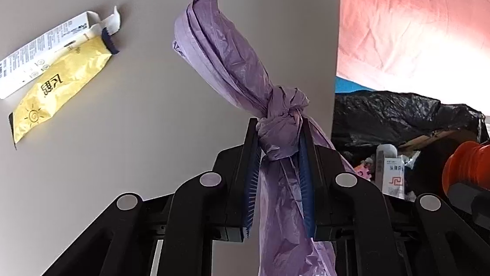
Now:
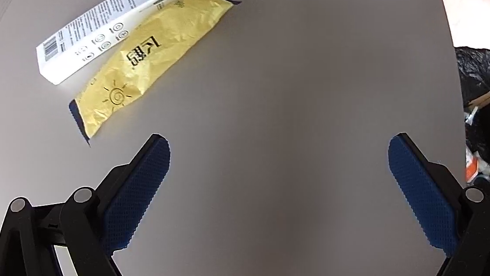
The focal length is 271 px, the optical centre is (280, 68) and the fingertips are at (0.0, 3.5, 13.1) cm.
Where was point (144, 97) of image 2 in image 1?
[53, 118]
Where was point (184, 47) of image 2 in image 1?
[79, 84]
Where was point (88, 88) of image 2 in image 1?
[18, 107]
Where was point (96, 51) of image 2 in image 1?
[27, 78]
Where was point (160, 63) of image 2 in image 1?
[62, 95]
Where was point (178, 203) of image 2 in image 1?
[68, 203]
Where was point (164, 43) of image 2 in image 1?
[64, 80]
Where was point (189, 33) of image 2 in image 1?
[81, 74]
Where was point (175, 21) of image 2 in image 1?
[73, 64]
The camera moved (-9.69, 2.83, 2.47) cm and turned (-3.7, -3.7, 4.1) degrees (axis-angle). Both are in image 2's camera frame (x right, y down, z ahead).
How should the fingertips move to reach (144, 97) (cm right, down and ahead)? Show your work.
In image 1: (53, 118)
Lens distortion: too large to triangulate
Depth by eye: about 16.8 cm
Right of the camera: about -9.3 cm
Down from the camera: about 2.0 cm
Offset = (right, down, depth) - fingertips = (-9.3, 2.0, 16.8) - (0.0, 3.5, 13.1) = (-9.3, -1.5, 3.7) cm
Is that point where the fingertips would close? no
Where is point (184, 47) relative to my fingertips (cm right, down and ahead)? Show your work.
In image 1: (79, 84)
Lens distortion: too large to triangulate
Depth by eye: about 17.6 cm
Right of the camera: about -6.5 cm
Down from the camera: about -1.4 cm
Offset = (right, down, depth) - fingertips = (-6.5, -1.4, 17.6) - (0.0, 3.5, 13.1) = (-6.5, -4.9, 4.5) cm
Is that point where the fingertips would close? no
